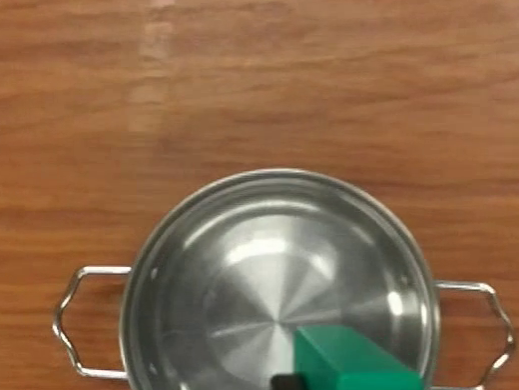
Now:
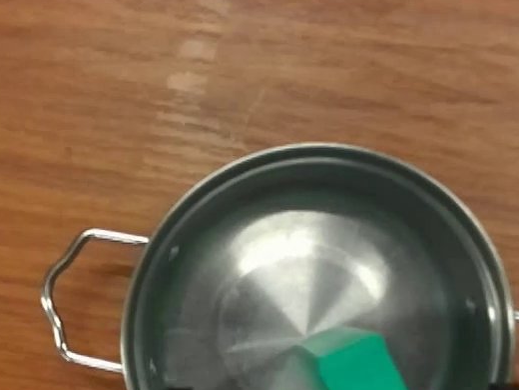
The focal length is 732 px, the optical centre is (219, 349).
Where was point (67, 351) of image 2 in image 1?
[81, 368]
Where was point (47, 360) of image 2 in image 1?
[70, 369]
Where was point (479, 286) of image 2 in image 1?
[405, 264]
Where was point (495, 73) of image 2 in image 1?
[403, 72]
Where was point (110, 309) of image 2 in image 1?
[112, 323]
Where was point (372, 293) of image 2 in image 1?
[327, 276]
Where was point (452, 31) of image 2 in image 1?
[362, 42]
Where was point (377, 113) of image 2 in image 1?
[308, 123]
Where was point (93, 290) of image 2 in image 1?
[96, 309]
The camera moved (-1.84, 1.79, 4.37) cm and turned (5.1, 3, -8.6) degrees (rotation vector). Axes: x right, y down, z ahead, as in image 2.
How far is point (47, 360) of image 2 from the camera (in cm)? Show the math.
Same point in image 1: (70, 369)
Lens distortion: small
Without the rotation = (70, 369) rotated by (-5.1, -3, 8.6) degrees = (23, 409)
Shift in y = 409 − 360 = 49 px
Pixels from centre = 409 − 349 = 60 px
Depth = (focal length × move down − pixels from centre × move ahead) ÷ shift = (732 × 1.79 − 60 × 4.37) ÷ 49 = (1310.28 − 262.2) ÷ 49 = 1048.08 ÷ 49 = 21.4 cm
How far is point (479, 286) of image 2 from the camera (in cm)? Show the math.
Same point in image 1: (405, 264)
Lens distortion: small
Without the rotation = (405, 264) rotated by (-5.1, -3, 8.6) degrees = (370, 355)
Shift in x = 370 − 479 = -109 px
Pixels from centre = 370 − 219 = 151 px
Depth = (focal length × move right − pixels from centre × move ahead) ÷ shift = (732 × (-1.84) − 151 × 4.37) ÷ (-109) = (-1346.88 − 659.87) ÷ (-109) = -2006.75 ÷ (-109) = 18.4 cm
